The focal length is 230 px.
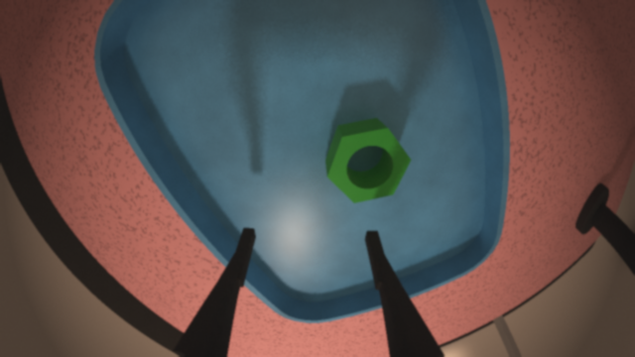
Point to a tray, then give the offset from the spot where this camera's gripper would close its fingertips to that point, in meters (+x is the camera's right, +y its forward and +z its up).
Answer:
(276, 115), offset (-0.018, -0.005, 0.065)

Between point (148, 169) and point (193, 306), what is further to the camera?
point (193, 306)

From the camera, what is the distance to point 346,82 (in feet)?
0.365

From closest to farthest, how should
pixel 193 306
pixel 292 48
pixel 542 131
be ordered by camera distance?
pixel 292 48 < pixel 542 131 < pixel 193 306

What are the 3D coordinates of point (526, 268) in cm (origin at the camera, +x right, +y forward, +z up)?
(31.4, 22.4, -13.5)

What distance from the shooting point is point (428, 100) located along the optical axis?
115 mm

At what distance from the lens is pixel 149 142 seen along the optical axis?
4.34 inches

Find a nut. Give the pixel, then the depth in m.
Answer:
(372, 178), 0.127 m

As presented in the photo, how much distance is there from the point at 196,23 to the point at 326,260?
184 millimetres

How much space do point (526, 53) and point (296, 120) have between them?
0.563 ft

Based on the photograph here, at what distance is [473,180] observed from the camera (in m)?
0.142

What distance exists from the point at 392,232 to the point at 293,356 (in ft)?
1.041

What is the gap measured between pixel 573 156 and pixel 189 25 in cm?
35.7

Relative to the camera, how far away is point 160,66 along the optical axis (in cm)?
10.0

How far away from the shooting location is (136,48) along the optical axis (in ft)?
0.302

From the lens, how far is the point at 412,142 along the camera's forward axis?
0.419ft

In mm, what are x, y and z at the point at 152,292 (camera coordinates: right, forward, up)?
(-215, 218, -148)

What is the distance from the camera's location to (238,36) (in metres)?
0.097

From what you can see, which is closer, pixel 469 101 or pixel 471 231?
pixel 469 101
